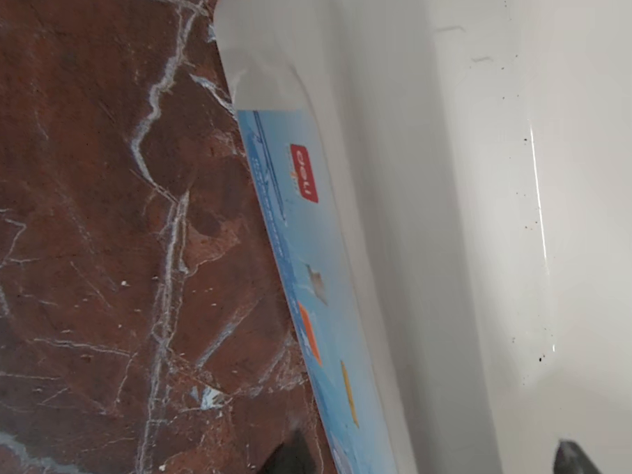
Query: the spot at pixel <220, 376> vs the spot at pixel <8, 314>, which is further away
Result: spot at pixel <220, 376>
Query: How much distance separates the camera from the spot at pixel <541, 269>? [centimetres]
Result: 27.3
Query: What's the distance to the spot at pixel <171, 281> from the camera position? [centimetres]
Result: 22.9
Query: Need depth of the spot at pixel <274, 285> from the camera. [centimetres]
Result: 24.8
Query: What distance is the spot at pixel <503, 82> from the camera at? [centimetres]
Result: 23.9
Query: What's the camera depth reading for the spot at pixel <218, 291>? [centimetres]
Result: 23.8
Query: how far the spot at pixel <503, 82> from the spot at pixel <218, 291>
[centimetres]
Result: 17.7
